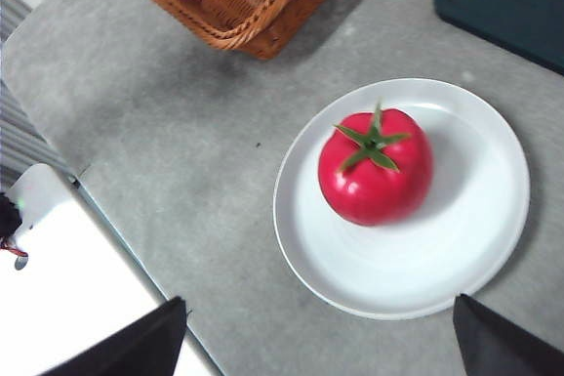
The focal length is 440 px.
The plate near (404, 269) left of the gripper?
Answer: no
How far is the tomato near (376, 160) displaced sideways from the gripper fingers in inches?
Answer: About 1.4in right.
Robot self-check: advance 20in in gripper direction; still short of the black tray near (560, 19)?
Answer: no
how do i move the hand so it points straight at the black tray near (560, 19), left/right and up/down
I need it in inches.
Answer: I'd say 7.1in right and 3.2in up.
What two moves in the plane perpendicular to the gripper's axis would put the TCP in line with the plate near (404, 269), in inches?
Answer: Move the gripper 2.3in right and 3.3in down.
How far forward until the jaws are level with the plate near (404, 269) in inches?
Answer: Close to 6.7in.
